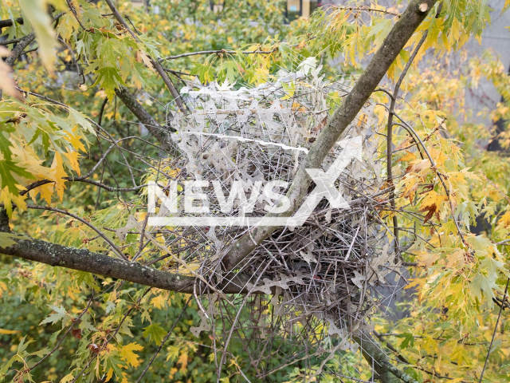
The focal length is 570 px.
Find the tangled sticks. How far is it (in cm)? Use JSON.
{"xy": [304, 243], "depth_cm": 99.5}
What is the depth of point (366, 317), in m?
1.042
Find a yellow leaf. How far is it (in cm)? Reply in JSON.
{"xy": [59, 175], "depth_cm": 96.7}
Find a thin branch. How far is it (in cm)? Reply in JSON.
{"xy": [391, 138], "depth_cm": 105.3}
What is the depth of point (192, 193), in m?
1.051
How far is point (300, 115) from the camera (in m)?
1.116
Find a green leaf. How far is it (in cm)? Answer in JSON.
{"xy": [109, 80], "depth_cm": 121.2}
